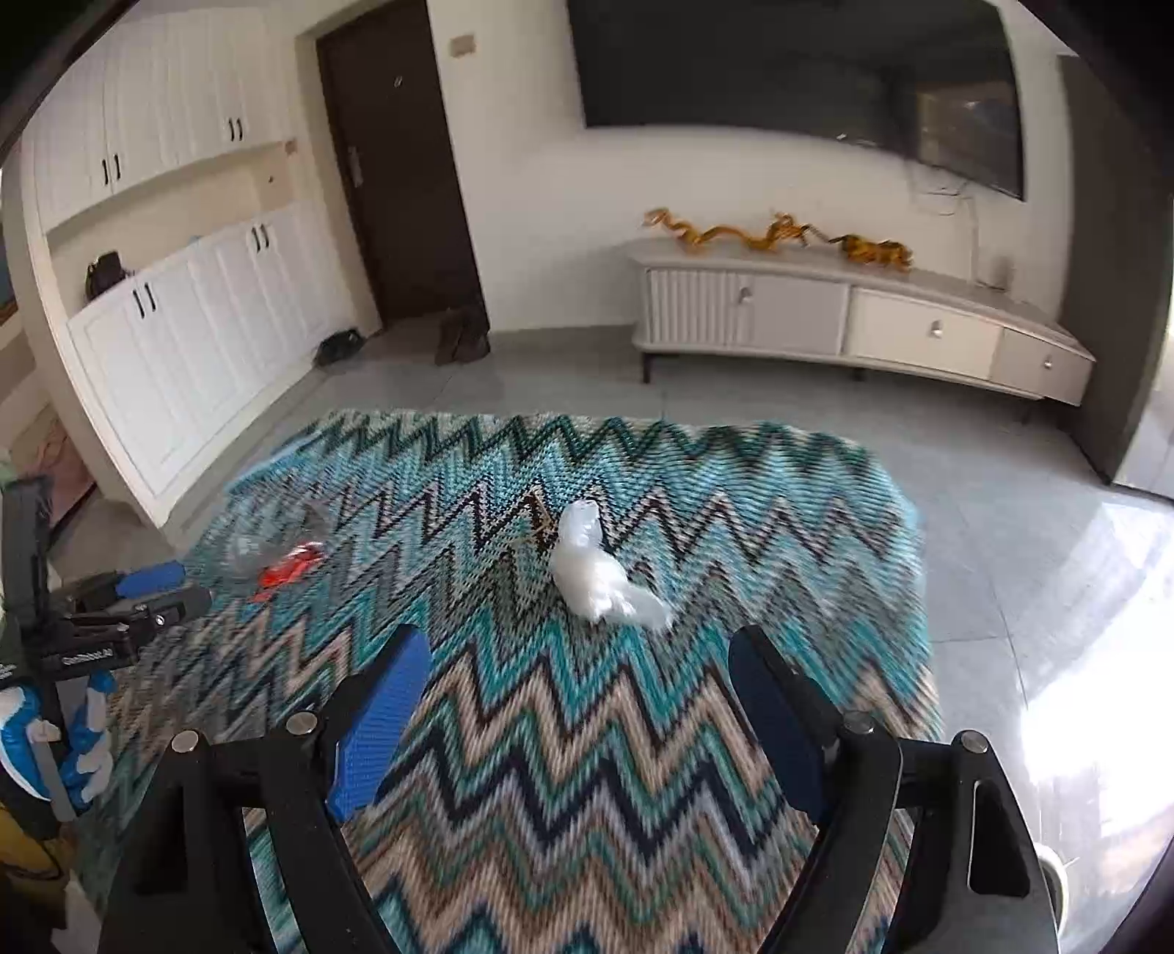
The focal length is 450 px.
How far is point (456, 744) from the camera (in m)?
0.196
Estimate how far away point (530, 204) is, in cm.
126.5
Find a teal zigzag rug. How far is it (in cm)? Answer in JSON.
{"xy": [580, 793], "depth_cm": 17.3}
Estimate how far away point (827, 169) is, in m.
0.946
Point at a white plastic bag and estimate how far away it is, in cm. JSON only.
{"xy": [596, 591], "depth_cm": 22.3}
